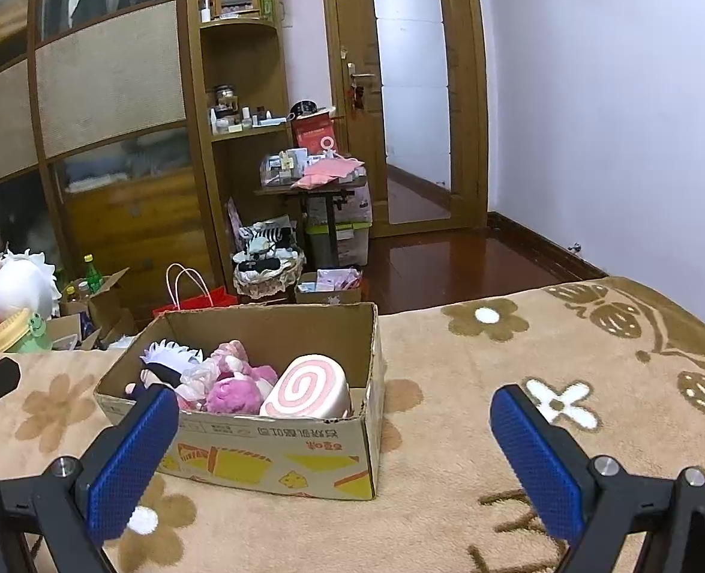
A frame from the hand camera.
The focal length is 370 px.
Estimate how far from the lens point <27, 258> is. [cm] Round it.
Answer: 75
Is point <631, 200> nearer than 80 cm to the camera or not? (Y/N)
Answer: N.
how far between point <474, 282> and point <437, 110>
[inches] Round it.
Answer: 40
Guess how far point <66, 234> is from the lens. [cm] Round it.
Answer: 120
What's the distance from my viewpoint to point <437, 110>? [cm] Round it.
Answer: 190
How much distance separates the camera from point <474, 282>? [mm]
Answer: 1639
